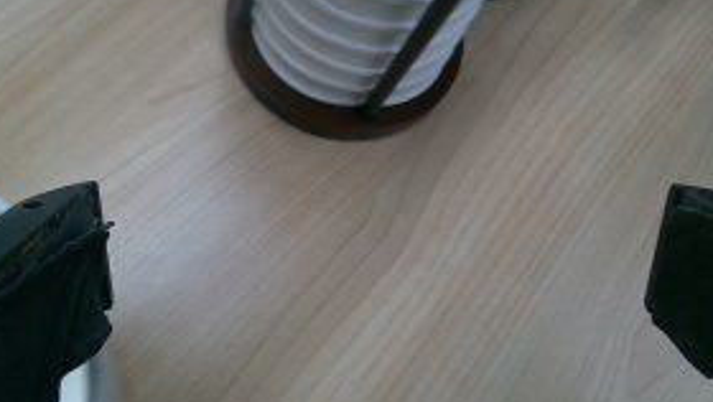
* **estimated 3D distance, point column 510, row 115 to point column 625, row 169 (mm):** 59
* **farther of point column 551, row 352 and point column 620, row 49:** point column 620, row 49
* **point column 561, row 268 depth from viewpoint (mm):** 240
